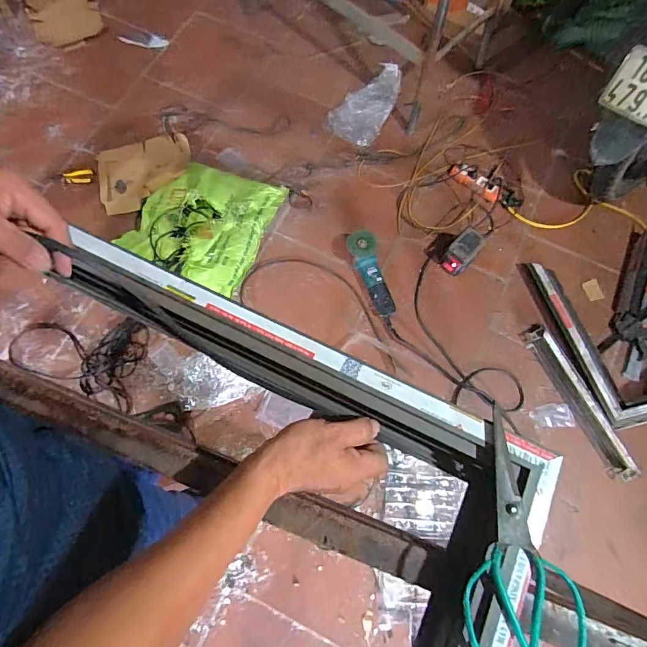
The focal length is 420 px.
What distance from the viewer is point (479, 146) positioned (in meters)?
1.59

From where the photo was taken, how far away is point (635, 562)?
1107 mm

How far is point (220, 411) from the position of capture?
4.142ft

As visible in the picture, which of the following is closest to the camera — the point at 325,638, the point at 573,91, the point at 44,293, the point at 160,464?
the point at 160,464

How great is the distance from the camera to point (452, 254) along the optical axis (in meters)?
1.31

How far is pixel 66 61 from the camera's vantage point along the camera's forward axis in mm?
1640

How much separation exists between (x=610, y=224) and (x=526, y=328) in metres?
0.53

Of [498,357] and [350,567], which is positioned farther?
[498,357]

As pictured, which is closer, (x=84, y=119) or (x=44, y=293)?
(x=44, y=293)

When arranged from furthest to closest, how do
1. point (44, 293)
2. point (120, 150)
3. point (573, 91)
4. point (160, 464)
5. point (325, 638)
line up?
point (573, 91), point (120, 150), point (44, 293), point (325, 638), point (160, 464)

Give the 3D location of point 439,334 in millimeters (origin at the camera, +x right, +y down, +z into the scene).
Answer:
(386, 35, 1383)

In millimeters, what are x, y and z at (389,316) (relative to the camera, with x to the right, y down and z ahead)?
(212, -23, 1335)

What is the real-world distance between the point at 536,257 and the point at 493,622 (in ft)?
4.47

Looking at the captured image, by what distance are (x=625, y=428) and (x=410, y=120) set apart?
1.28 meters

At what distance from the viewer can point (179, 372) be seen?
127.4 centimetres

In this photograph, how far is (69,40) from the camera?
1.67m

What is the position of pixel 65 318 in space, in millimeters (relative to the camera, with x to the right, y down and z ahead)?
(-814, -16, 1318)

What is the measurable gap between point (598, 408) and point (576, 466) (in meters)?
0.19

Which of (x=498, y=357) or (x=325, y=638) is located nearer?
(x=325, y=638)

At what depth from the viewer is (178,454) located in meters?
0.43

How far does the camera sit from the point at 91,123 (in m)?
1.55

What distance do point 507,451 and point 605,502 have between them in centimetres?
108.1

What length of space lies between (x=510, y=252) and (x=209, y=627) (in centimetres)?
145.7
